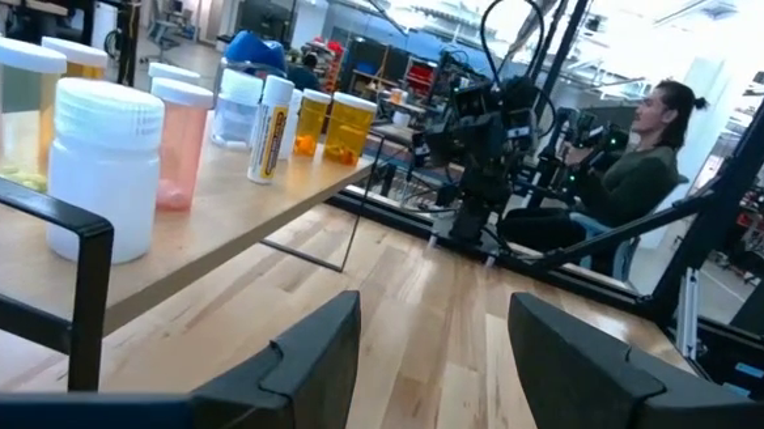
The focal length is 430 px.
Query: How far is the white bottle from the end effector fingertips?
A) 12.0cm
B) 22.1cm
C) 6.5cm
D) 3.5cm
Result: A)
